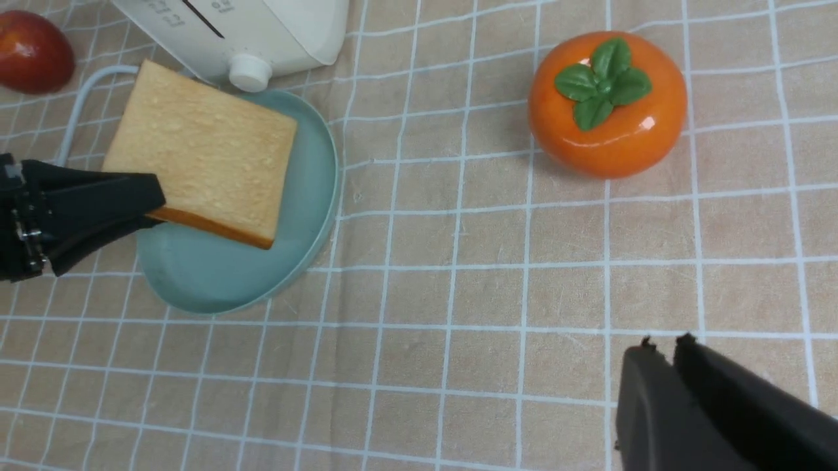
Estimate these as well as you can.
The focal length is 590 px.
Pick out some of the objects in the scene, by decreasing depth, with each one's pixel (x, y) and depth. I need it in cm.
- red apple: [36, 57]; 59.1 cm
- teal plate: [192, 271]; 47.3 cm
- orange persimmon: [603, 104]; 32.0 cm

